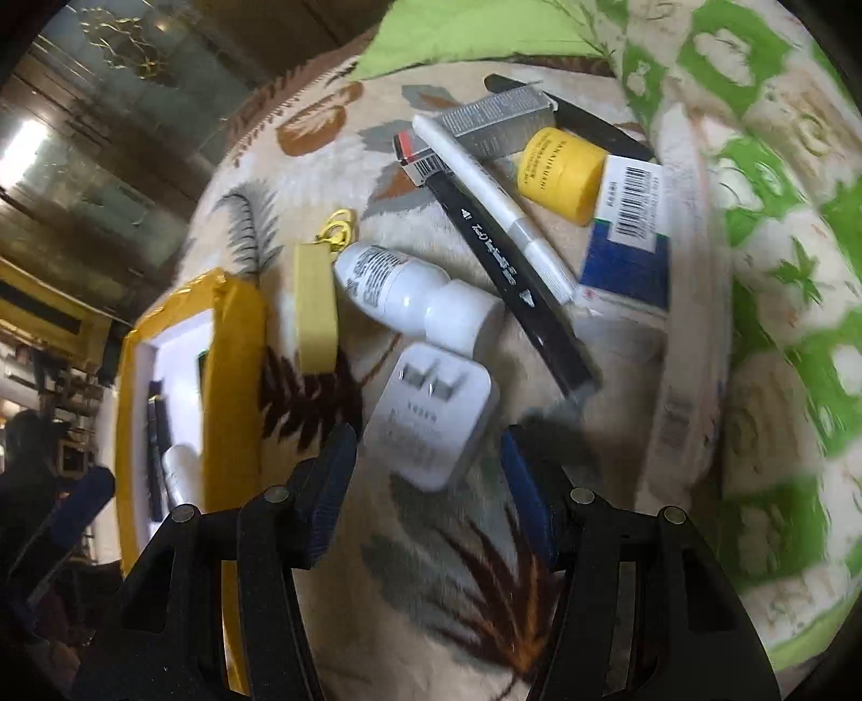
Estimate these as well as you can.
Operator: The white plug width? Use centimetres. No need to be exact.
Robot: roughly 4 cm
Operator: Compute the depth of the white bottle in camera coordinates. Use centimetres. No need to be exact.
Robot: roughly 13 cm
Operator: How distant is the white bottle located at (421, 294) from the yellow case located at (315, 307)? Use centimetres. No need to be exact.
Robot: roughly 5 cm
